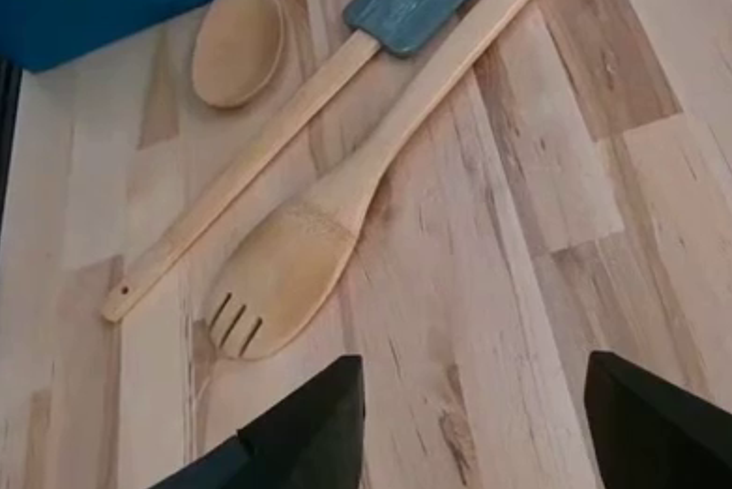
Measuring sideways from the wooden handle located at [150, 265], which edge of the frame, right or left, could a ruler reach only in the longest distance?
right
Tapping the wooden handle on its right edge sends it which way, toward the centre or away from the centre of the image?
away from the centre
